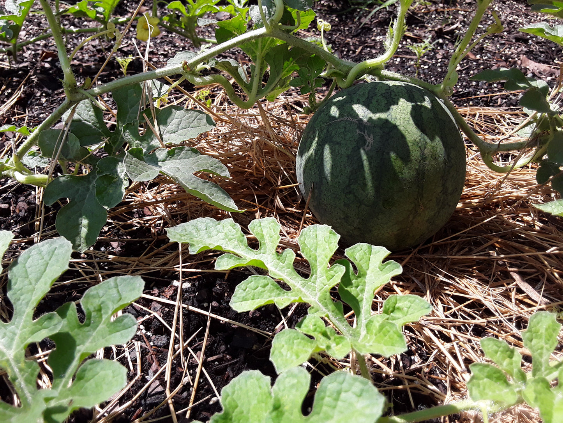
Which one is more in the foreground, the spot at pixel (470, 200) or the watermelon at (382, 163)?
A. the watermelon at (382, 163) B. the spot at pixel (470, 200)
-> A
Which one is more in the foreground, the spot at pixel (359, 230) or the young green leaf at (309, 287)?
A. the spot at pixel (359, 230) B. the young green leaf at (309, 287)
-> B
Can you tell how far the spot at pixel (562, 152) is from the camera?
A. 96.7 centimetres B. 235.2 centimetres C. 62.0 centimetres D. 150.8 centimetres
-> C
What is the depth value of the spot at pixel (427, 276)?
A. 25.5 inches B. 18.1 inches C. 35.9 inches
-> A
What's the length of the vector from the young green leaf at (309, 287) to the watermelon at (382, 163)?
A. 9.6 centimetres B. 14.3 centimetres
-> B
